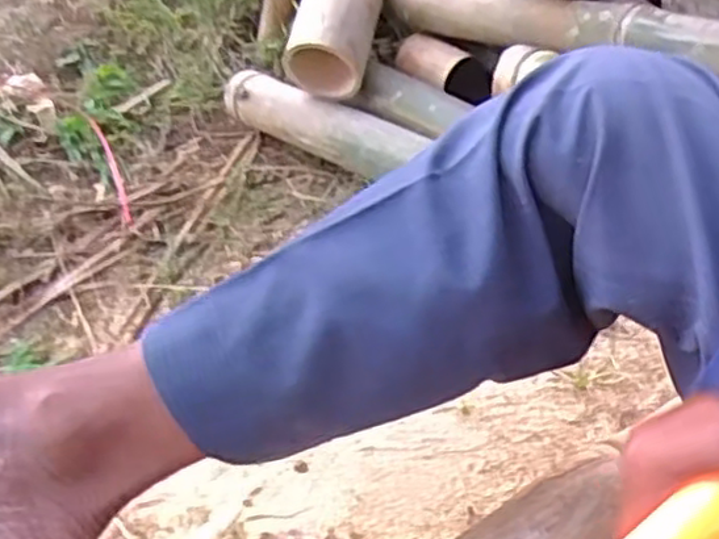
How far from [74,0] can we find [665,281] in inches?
39.59

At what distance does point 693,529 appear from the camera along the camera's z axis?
27.9 cm

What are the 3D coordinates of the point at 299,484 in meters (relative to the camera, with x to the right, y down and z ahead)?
(-0.047, 0.184, 0.725)

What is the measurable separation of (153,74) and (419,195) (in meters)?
0.766

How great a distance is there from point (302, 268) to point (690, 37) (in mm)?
482

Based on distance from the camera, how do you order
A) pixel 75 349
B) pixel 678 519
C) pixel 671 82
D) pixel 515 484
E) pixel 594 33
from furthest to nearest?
pixel 75 349, pixel 594 33, pixel 515 484, pixel 671 82, pixel 678 519

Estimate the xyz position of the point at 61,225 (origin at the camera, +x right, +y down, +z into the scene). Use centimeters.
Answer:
(-31.6, -4.7, 99.3)

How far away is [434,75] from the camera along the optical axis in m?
0.966

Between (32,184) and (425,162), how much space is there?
2.314 feet

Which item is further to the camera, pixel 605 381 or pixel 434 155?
pixel 605 381

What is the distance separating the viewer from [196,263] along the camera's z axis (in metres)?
0.942

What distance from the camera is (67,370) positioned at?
19.02 inches

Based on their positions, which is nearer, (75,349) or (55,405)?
(55,405)

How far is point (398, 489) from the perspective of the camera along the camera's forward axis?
27.69 inches

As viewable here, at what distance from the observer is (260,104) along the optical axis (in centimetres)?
100.6

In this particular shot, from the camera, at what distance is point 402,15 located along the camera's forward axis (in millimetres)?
1024

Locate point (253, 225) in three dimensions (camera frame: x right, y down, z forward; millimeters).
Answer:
(-112, -49, 966)

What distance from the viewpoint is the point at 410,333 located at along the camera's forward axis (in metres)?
0.455

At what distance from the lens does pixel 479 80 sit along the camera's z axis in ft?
3.158

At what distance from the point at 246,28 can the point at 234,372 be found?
76.9 centimetres

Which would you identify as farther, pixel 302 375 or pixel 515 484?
pixel 515 484

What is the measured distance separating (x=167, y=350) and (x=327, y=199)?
0.500 m

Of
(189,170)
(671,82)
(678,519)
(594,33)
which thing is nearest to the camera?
(678,519)
